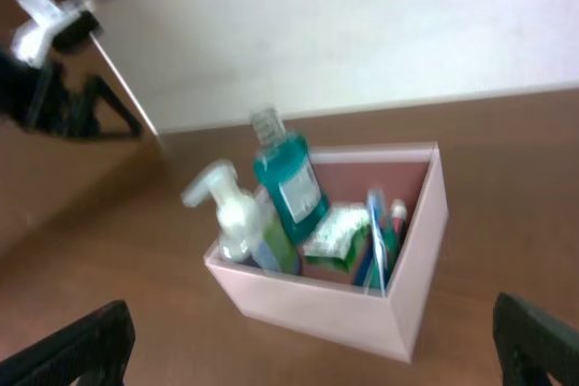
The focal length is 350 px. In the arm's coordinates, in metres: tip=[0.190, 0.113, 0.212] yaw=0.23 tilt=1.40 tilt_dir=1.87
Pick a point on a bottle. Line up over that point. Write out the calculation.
Bottle: pixel (284, 170)
Where the gripper would land: below the image
Gap right in the image: about -0.062 m
Gap up in the image: about 0.284 m
Image right, in the arm's axes = (cos(yaw), sin(yaw)) = (cos(0.23), sin(0.23)) = (0.974, 0.228)
Image up, in the arm's axes = (-sin(yaw), cos(yaw)) = (-0.228, 0.974)
Move = gap right * image right + gap up * image up = -0.062 * (0.974, 0.228) + 0.284 * (-0.228, 0.974) = (-0.125, 0.262) m
New position = tip + move = (0.190, 0.113) + (-0.125, 0.262) = (0.065, 0.375) m
Distance to move = sqrt((-0.125)^2 + 0.262^2) = 0.290 m
Lined up already (within 0.02 m)? 0.290 >= 0.02, so no
